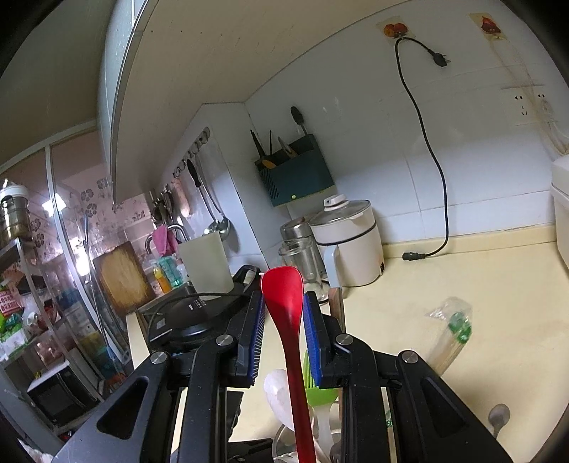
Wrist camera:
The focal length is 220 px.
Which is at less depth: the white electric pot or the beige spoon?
the beige spoon
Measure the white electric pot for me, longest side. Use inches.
9.2 inches
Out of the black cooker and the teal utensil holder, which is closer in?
the black cooker
